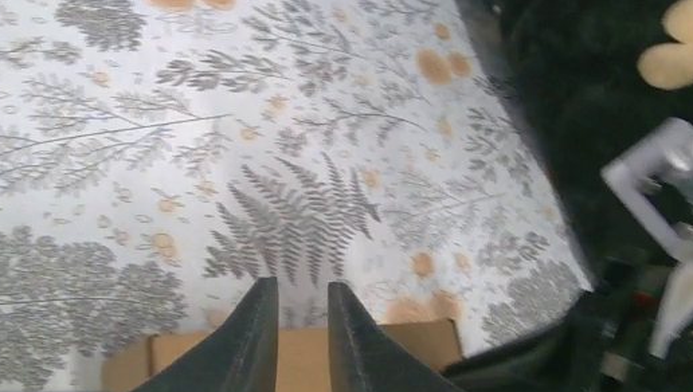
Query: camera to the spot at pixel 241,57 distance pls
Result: roughly 0.447m
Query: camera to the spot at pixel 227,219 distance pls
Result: roughly 0.387m
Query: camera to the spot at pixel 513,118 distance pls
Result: roughly 0.616m
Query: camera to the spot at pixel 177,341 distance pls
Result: roughly 0.272m
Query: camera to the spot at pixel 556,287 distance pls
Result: roughly 0.551m
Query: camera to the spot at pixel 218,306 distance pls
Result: roughly 0.360m
